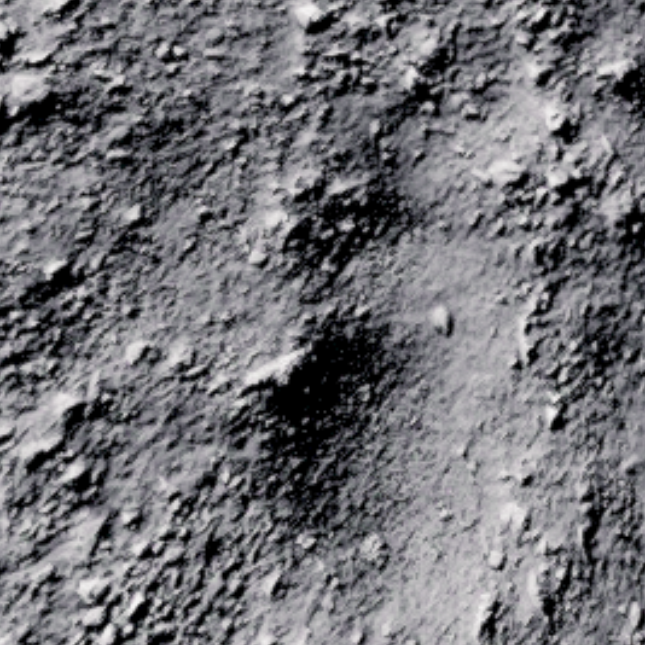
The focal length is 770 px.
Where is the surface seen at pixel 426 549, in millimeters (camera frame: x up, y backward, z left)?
(-456, -1707, -232)

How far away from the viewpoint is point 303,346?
1.71 m

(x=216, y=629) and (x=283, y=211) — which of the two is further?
(x=283, y=211)

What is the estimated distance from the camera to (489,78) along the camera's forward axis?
1966 mm

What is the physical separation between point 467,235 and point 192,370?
0.70 m

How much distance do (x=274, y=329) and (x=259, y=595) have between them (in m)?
0.50

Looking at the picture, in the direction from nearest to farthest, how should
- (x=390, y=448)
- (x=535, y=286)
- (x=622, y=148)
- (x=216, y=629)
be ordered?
(x=216, y=629)
(x=390, y=448)
(x=535, y=286)
(x=622, y=148)

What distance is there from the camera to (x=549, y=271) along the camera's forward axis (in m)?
1.91

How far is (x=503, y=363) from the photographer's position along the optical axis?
71.9 inches

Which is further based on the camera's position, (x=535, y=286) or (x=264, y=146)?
(x=535, y=286)

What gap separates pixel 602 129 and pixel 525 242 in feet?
1.51

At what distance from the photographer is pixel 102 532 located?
5.17 feet

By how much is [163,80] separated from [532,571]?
1348 millimetres

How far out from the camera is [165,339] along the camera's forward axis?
1653 mm

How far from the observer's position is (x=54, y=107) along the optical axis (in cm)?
168

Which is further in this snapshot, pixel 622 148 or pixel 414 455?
pixel 622 148

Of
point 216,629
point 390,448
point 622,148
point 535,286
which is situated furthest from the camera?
point 622,148

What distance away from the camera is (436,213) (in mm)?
1851

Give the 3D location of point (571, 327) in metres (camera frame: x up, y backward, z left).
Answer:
(-0.01, -1.89, -0.63)

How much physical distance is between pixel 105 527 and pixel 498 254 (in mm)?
1002

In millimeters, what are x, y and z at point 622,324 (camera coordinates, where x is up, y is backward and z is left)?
(-7, -1934, -780)

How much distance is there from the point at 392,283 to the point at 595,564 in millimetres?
784

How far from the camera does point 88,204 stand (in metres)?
1.66
